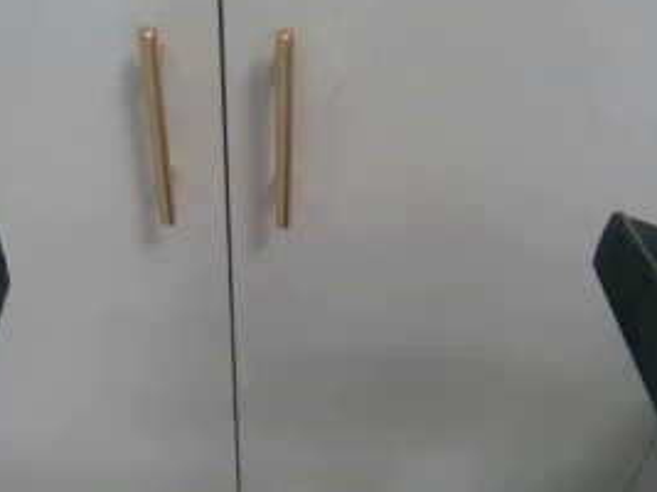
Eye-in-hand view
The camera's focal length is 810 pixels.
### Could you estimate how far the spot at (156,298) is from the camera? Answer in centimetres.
62.9 centimetres.

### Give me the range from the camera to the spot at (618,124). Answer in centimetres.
53.8 centimetres.

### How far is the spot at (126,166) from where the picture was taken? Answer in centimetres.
The camera is 53.7 centimetres from the spot at (126,166).

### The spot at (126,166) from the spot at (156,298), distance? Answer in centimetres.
Around 13.3 centimetres, point to point.

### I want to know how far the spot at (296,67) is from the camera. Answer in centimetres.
49.1 centimetres or so.

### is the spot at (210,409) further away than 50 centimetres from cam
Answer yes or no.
yes

